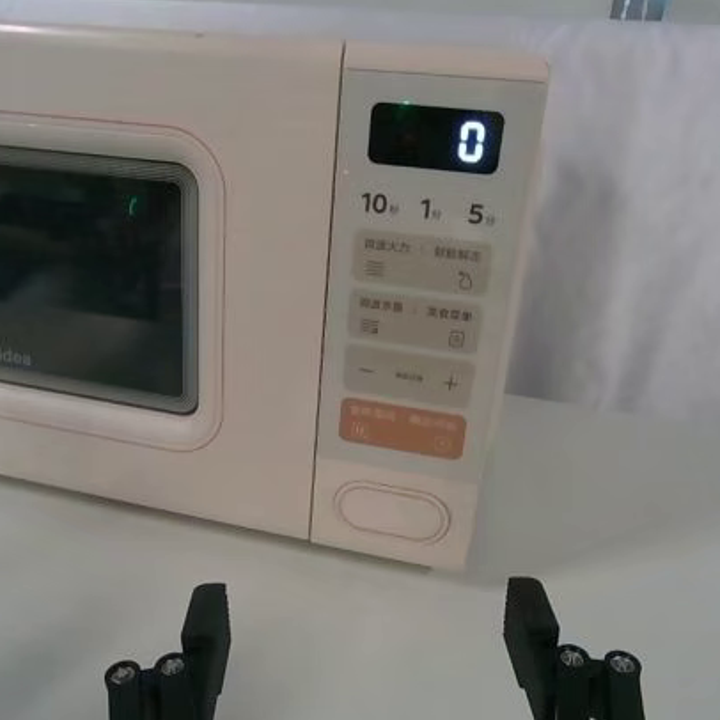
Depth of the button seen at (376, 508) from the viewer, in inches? Roughly 13.8 in.
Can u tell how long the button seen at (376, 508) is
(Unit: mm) Roughly 56 mm.
